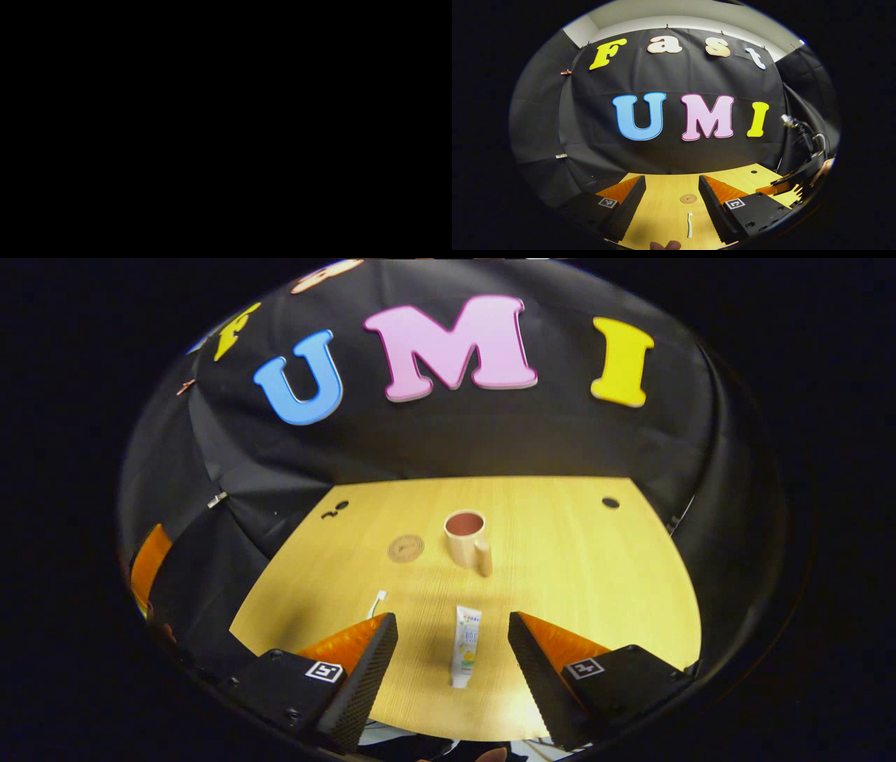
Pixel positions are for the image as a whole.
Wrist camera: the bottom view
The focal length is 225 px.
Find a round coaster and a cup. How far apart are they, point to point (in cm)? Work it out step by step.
Round coaster: at (406, 548), depth ≈ 51.9 cm
Cup: at (465, 536), depth ≈ 39.0 cm
Gap across the image ≈ 13.7 cm
Depth gap = 51.9 − 39.0 = 12.9 cm
Total distance = √(gap across the image² + depth gap²) = √(13.7² + 12.9²) = 18.8 cm
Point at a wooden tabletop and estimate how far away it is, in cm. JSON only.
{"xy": [573, 587], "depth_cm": 34.9}
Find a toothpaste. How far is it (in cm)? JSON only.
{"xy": [465, 646], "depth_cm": 30.6}
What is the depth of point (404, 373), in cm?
42.9
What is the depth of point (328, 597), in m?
0.427
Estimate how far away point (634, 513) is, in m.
0.451
